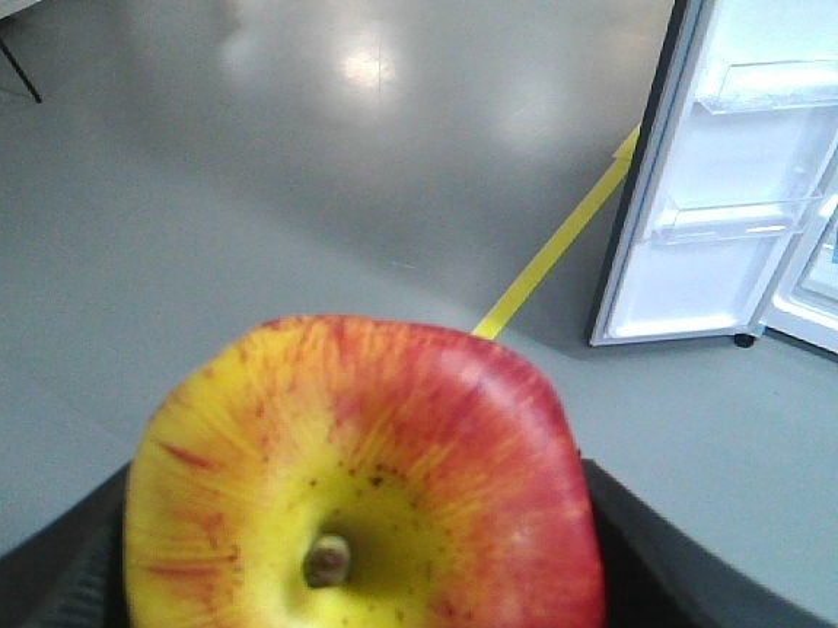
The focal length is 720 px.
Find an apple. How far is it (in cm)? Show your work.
Position in the image: (372, 510)
Edges: (126, 507), (590, 507)
Size in the image = 590 - 126 = 464 px
Real size ≈ 6.0 cm
Depth = focal length · real size / size in the image = 720 · 6.0 / 464 = 9.3 cm
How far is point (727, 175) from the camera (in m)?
1.30
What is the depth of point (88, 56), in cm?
283.9
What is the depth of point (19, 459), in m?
1.53
